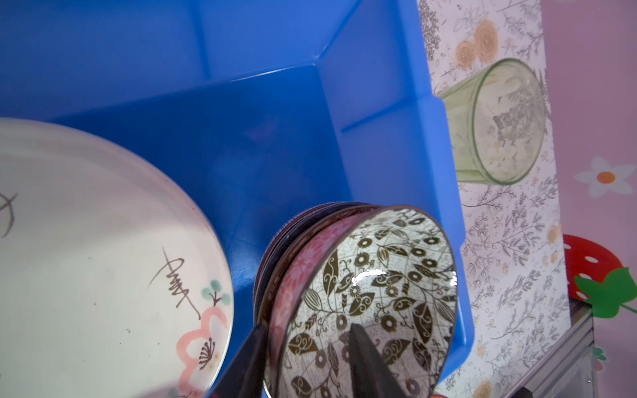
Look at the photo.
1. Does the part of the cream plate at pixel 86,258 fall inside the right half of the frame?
no
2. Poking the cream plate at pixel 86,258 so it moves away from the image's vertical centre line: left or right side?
right
